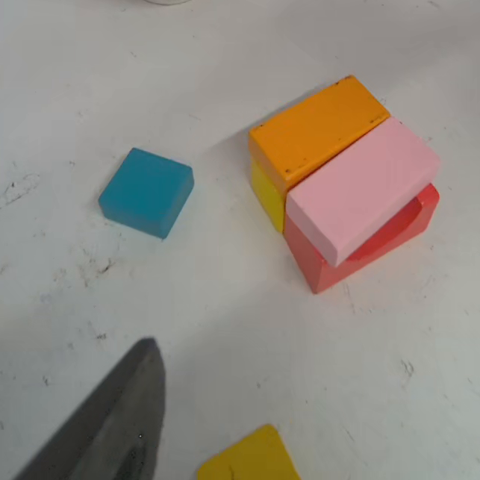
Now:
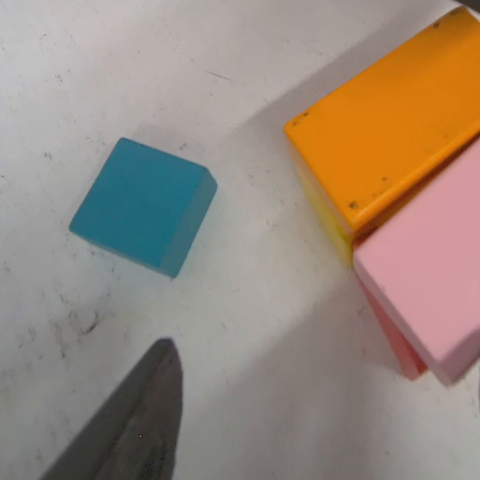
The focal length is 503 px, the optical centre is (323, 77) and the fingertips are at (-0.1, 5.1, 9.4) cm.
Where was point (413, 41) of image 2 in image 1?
[324, 91]
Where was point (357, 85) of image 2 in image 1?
[290, 112]
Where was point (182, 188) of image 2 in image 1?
[174, 179]
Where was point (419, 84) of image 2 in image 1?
[325, 113]
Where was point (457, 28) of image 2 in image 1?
[349, 86]
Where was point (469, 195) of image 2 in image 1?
[349, 166]
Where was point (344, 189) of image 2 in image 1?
[282, 163]
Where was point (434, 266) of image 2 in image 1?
[334, 198]
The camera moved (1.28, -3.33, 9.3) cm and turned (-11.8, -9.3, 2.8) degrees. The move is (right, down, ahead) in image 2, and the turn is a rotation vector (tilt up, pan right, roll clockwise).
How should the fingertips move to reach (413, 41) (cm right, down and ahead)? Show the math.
Same point in image 1: (324, 91)
Lens distortion: small, but non-square pixels can throw off triangulation
Depth by eye ≈ 13.0 cm
Right of the camera = (x − centre x) × depth ÷ focal length = (413 − 323) × 13.0 ÷ 503 = 2.3 cm
Down from the camera = (y − centre y) × depth ÷ focal length = (41 − 77) × 13.0 ÷ 503 = -0.9 cm
From the fingertips = (right, down, depth) − fingertips = (2.3, -0.9, 13.0) − (-0.1, 5.1, 9.4) = (2.4, -6.0, 3.6) cm
Would the fingertips close on that exact spot? no
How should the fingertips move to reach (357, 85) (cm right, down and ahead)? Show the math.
Same point in image 1: (290, 112)
Lens distortion: small
Without the rotation = (290, 112) rotated by (11.8, 9.3, -2.8) degrees = (371, 7)
Shift in y = 7 − 85 = -78 px
Pixels from centre = 7 − 77 = -70 px
Depth = (focal length × move down − pixels from centre × move ahead) ÷ shift = (503 × (-3.33) − (-70) × 9.3) ÷ (-78) = (-1674.99 − (-651)) ÷ (-78) = -1023.99 ÷ (-78) = 13.1 cm
Right of the camera = (x − centre x) × depth ÷ focal length = (357 − 323) × 13.1 ÷ 503 = 0.9 cm
Down from the camera = (y − centre y) × depth ÷ focal length = (85 − 77) × 13.1 ÷ 503 = 0.2 cm
From the fingertips = (right, down, depth) − fingertips = (0.9, 0.2, 13.1) − (-0.1, 5.1, 9.4) = (1.0, -4.9, 3.7) cm
Would the fingertips close on that exact spot? no
